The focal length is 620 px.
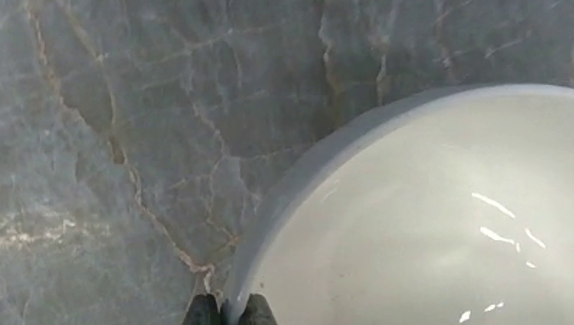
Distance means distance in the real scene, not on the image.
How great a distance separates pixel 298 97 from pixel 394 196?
0.066m

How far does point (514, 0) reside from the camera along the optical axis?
0.240 m

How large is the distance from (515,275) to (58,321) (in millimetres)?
165

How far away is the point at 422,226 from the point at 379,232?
0.042ft

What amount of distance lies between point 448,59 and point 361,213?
0.089 meters

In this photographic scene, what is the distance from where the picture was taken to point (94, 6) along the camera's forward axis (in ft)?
0.668

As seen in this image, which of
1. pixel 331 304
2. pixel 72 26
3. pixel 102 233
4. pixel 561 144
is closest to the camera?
pixel 561 144

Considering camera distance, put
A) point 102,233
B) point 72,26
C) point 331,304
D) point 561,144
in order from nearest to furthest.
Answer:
point 561,144
point 331,304
point 72,26
point 102,233

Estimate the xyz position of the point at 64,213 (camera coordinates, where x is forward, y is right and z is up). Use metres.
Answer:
(0.220, -0.081, -0.019)

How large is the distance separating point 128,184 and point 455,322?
0.121 m

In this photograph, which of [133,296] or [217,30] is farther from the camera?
[133,296]

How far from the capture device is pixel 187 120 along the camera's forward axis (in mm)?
222

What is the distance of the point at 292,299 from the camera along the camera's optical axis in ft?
0.559

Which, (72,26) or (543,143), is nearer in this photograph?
(543,143)

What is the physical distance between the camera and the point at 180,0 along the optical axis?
210mm

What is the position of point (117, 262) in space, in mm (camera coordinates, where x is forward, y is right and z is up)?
(231, -65, -38)

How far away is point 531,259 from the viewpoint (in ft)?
0.592

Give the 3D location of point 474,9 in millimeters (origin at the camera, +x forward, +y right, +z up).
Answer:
(237, 67, 54)

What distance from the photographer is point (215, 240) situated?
9.38 inches

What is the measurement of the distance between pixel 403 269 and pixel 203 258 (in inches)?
3.42

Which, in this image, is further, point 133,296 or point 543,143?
point 133,296

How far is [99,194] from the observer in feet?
0.727

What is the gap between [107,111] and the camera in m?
0.214
